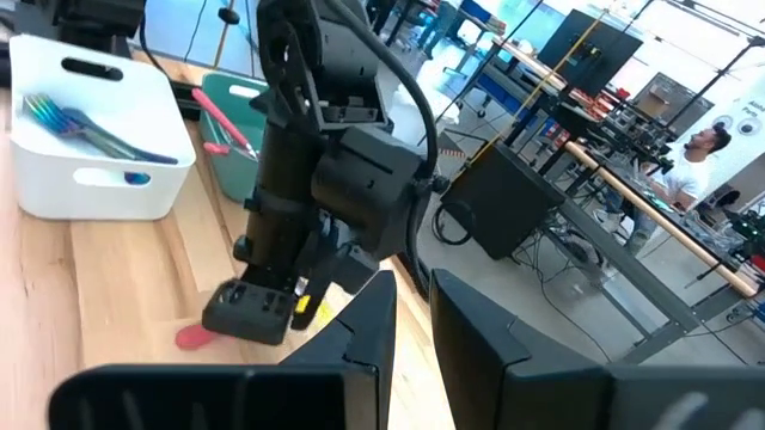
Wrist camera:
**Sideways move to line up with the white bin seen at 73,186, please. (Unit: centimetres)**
27.2 centimetres left or so.

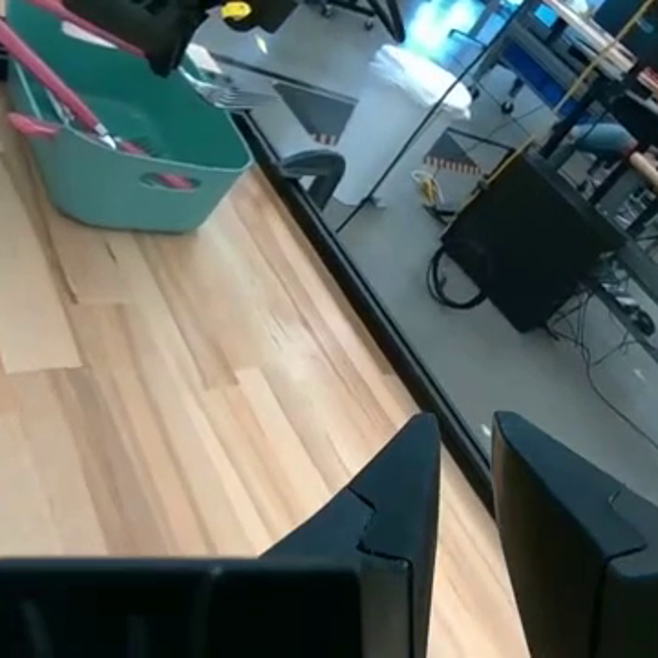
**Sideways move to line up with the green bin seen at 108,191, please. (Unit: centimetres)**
22.8 centimetres left or so.

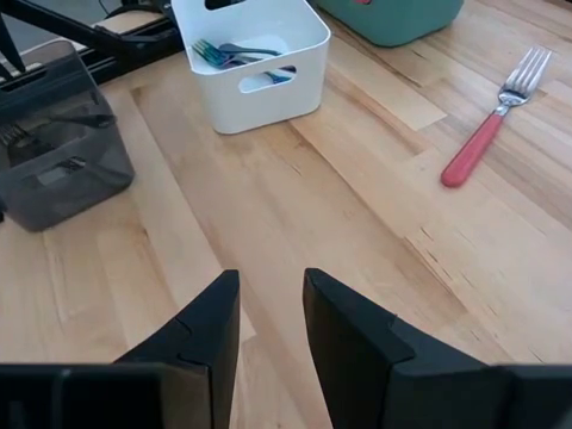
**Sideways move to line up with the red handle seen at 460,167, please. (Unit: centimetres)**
18.5 centimetres right or so.

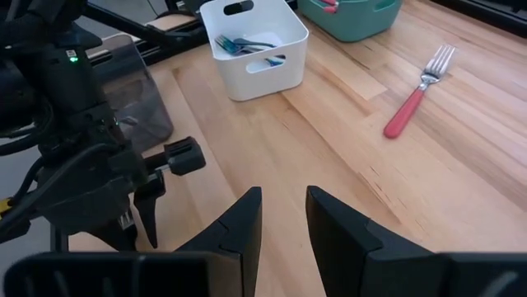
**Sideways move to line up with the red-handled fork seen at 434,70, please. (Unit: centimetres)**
24.9 centimetres right or so.

